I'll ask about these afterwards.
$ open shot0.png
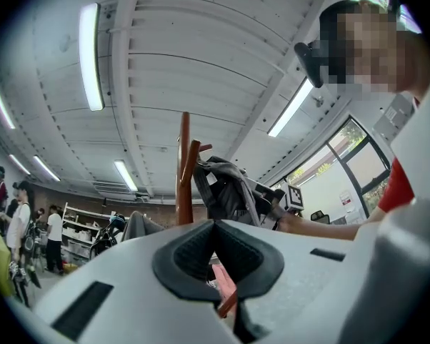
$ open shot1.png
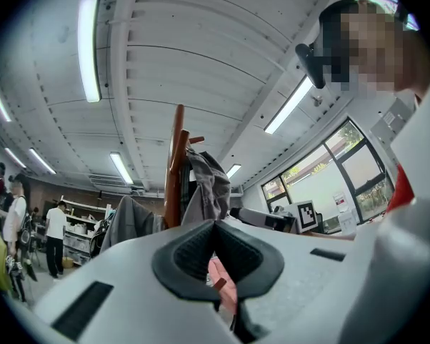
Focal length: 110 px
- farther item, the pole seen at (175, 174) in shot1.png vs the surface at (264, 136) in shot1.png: the surface at (264, 136) in shot1.png
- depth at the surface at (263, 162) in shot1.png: 310 cm
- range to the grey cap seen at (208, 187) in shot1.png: 20 cm
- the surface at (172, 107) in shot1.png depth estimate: 138 cm
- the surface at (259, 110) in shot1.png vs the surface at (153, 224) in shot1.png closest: the surface at (153, 224) in shot1.png
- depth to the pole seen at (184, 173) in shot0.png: 21 cm
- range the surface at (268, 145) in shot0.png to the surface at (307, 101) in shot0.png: 121 cm
